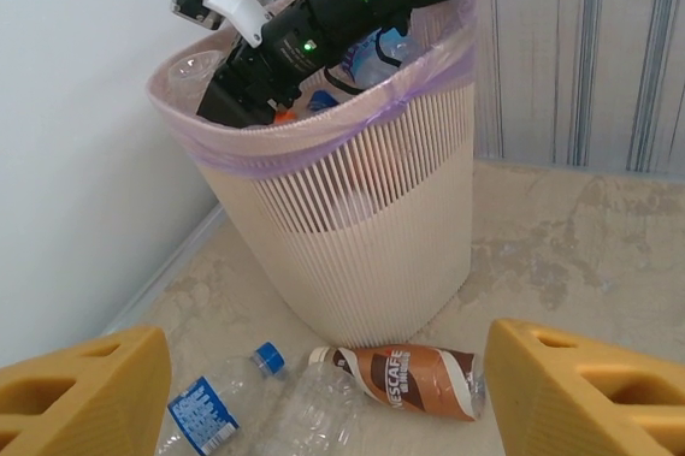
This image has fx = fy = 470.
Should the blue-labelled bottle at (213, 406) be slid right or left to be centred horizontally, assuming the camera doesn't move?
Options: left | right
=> right
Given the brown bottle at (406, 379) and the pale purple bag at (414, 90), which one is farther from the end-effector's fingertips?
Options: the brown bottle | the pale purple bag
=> the brown bottle
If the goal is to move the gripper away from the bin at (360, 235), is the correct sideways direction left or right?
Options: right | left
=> left
